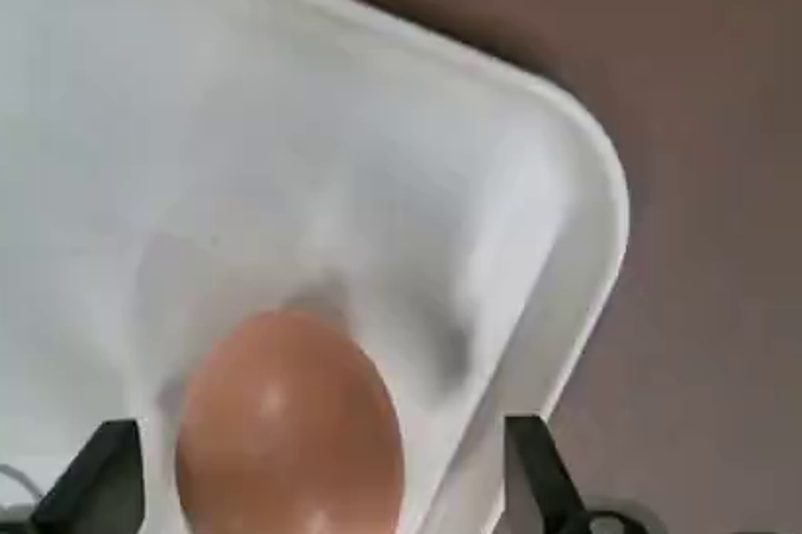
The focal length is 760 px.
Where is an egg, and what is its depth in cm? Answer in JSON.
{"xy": [286, 439], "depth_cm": 13.1}
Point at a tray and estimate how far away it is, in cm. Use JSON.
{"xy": [57, 135], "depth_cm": 14.5}
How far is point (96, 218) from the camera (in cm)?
14.9
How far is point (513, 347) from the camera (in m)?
0.166
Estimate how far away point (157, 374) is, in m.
0.158
